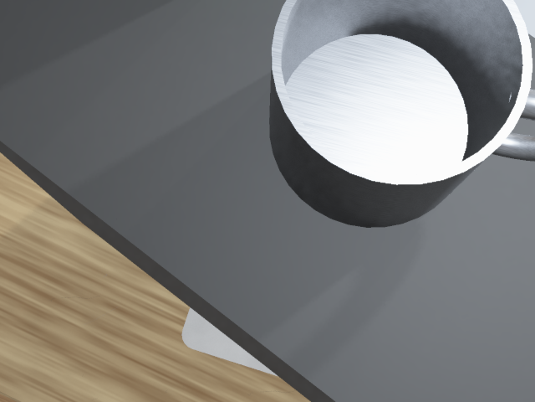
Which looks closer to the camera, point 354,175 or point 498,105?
point 354,175

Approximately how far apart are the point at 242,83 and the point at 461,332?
134mm

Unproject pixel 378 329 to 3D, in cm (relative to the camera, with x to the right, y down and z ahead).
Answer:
(4.4, 5.0, 34.2)

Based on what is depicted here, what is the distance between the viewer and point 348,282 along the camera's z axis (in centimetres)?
34.5

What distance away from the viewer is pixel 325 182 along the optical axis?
0.986 ft

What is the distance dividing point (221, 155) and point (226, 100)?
0.023 m

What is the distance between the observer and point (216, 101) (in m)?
0.360

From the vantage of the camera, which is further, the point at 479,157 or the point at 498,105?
the point at 498,105

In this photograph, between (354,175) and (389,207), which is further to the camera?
(389,207)

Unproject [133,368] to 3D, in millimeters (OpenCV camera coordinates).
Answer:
(-121, 151, 786)

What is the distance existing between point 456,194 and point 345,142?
4.9cm

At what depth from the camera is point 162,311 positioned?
79.6cm

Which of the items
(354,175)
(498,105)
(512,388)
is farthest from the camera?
(512,388)

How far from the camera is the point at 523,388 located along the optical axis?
33.8cm

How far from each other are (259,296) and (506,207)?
0.349ft

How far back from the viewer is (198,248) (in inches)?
13.69

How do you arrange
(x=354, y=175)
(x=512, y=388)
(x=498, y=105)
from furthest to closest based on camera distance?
(x=512, y=388) → (x=498, y=105) → (x=354, y=175)

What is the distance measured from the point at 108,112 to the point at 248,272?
3.46 inches

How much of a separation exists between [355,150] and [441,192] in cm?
6.0

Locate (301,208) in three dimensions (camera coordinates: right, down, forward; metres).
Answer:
(0.014, 0.003, 0.351)

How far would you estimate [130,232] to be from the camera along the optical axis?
0.349m

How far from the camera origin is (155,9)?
368 millimetres

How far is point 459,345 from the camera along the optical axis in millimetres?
341
